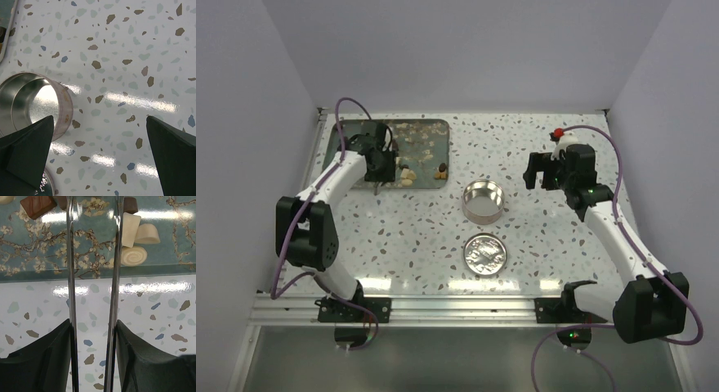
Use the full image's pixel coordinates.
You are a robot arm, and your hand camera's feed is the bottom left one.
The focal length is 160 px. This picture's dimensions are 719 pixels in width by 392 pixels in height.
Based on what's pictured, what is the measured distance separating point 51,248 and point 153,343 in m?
0.217

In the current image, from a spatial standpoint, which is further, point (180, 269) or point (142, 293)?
point (142, 293)

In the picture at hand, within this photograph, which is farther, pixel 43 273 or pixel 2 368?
pixel 43 273

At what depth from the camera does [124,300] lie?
0.240m

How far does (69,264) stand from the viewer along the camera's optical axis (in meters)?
0.215

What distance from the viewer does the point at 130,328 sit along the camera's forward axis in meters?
0.257

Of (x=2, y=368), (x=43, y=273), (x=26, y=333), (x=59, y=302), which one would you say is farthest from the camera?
(x=26, y=333)

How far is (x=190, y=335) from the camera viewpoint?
259 millimetres

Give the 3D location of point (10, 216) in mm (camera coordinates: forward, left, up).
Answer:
(198, 108, 96)

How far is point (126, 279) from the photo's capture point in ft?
0.751

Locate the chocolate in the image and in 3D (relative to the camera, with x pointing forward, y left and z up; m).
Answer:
(130, 228), at (0.184, -0.038, 0.076)

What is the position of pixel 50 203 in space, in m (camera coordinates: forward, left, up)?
(0.178, 0.053, 0.101)

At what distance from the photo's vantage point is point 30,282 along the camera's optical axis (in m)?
0.233

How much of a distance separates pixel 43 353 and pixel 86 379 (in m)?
0.260

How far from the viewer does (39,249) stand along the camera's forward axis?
21.2 cm

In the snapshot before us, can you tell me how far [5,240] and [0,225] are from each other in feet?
0.062

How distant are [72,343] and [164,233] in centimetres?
17.4

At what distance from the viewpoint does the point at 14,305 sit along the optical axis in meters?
0.247
